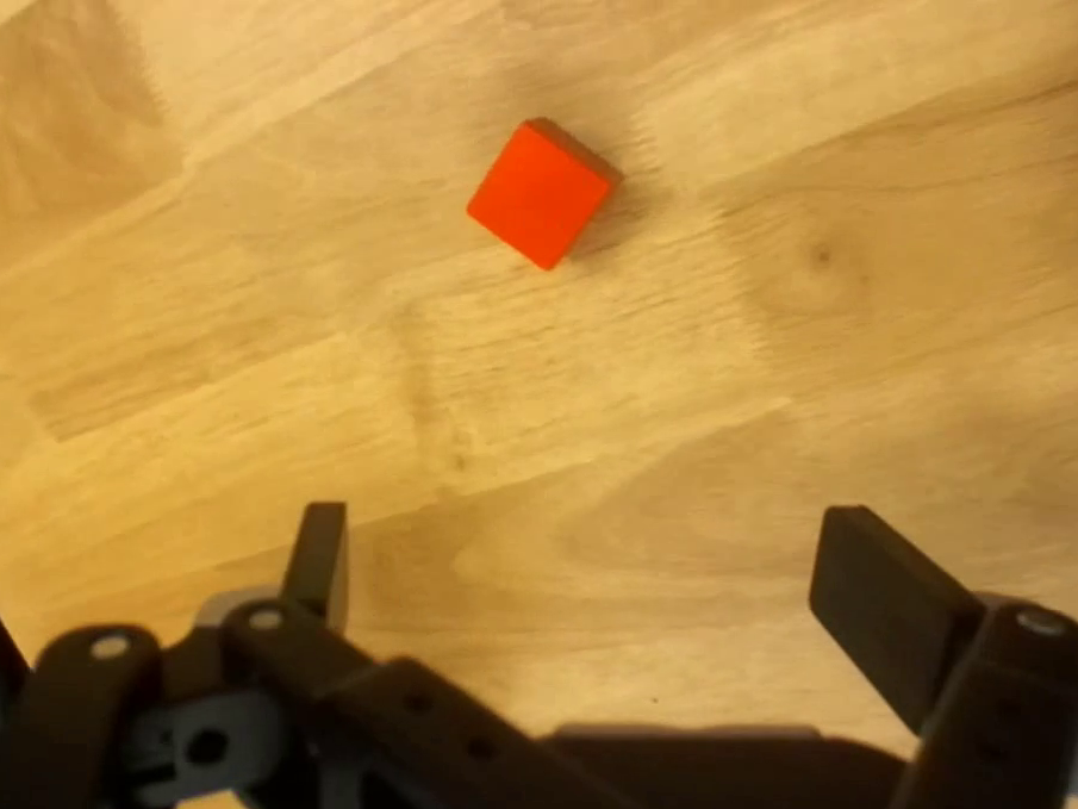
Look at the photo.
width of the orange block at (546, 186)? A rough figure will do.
3 centimeters
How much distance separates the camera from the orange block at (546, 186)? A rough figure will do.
26 centimeters
